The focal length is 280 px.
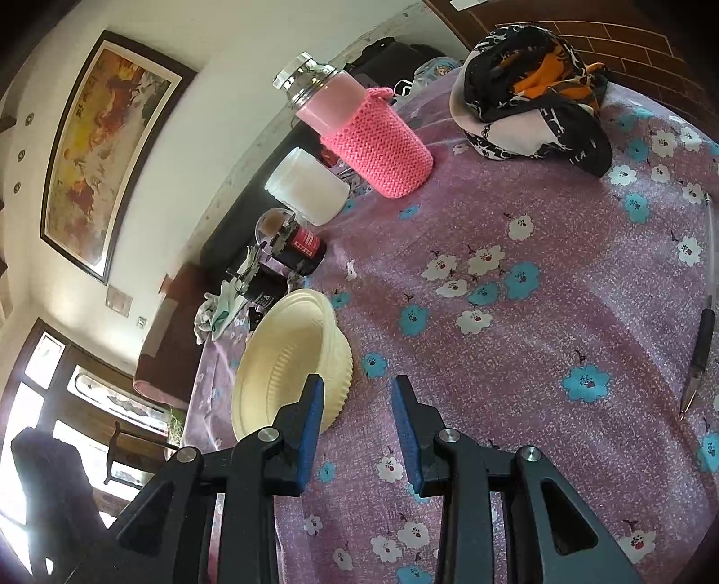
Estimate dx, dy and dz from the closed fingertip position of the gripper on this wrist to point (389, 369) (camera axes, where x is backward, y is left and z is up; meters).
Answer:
(-0.057, -0.022, -0.005)

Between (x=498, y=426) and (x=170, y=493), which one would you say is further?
(x=498, y=426)

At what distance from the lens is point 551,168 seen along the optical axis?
14.9 centimetres

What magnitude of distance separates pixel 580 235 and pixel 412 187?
18.5cm

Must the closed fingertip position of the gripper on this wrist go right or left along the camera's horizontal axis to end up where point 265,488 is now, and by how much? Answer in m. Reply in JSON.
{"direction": "left", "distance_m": 0.025}

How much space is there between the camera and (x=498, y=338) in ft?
0.459

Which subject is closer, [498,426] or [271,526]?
[271,526]

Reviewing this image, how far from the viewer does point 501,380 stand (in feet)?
0.422

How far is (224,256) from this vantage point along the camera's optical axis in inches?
61.23

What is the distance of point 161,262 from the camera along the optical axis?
1746 mm

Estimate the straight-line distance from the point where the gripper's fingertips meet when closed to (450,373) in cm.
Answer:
6.0

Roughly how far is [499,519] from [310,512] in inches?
5.70

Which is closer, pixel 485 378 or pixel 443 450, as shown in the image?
pixel 443 450

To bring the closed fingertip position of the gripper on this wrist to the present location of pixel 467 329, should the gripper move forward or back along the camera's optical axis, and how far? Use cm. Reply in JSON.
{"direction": "forward", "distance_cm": 2.8}

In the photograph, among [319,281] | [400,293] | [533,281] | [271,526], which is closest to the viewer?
[271,526]

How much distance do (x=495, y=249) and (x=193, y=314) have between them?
1.781 meters

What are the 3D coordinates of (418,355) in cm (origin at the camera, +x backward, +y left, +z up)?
(-17.5, -4.1, -2.9)

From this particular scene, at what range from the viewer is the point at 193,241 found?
168.9 cm

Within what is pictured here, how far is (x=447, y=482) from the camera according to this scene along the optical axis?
2.50 inches

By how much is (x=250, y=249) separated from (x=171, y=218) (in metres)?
1.425

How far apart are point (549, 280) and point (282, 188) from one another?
1.124ft

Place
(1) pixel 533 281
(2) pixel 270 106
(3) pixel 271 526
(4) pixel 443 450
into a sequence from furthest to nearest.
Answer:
1. (2) pixel 270 106
2. (1) pixel 533 281
3. (4) pixel 443 450
4. (3) pixel 271 526

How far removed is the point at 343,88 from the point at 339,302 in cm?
21.0

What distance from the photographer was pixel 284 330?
0.266 m

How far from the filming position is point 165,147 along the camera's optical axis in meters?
1.187

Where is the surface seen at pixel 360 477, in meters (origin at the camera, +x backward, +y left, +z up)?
(-0.162, -0.003, -0.113)

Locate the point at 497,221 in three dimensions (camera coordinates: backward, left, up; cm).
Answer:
(-17.4, -10.3, 6.4)
